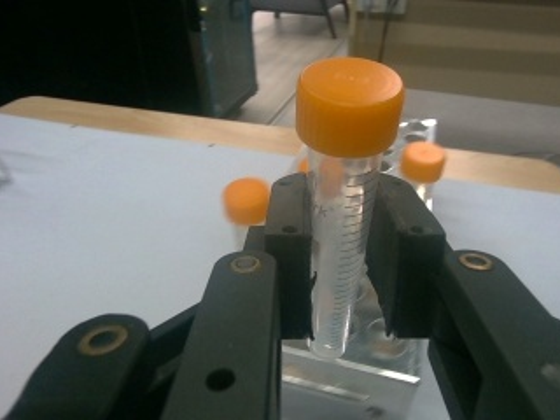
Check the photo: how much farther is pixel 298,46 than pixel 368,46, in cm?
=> 165.0
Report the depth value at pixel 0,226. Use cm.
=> 36.3
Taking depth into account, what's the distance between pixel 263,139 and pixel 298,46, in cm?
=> 284.2
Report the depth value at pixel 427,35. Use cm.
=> 130.4
